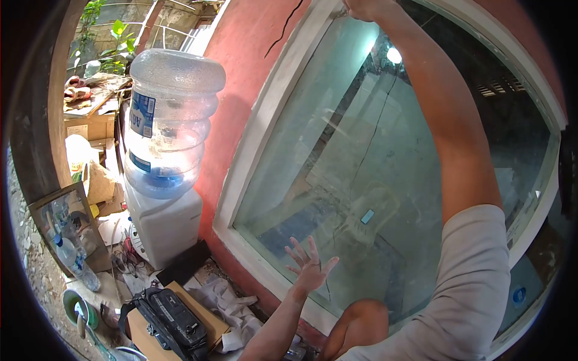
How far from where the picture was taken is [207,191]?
0.657 meters

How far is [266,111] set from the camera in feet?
1.564

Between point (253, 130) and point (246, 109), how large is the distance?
6.3 centimetres

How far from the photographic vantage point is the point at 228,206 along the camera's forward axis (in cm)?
63.2

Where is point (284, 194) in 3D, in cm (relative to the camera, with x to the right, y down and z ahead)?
(-6.6, 21.8, 182.6)

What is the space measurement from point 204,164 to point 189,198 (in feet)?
0.538

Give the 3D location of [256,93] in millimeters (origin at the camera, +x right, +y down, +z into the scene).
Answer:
(-97, -219, 473)

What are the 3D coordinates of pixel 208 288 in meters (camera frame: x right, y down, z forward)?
(-0.333, 0.470, 0.587)

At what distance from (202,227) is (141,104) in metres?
0.620

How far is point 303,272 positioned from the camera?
0.473 meters

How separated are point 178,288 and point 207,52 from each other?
86.0 centimetres

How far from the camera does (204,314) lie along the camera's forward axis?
1.377 feet

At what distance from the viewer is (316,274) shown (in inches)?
17.44

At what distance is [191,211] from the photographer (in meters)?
0.537

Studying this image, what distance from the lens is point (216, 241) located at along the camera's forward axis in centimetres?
69.2

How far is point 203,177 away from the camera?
0.667 m

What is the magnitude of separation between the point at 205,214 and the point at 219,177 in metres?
0.223
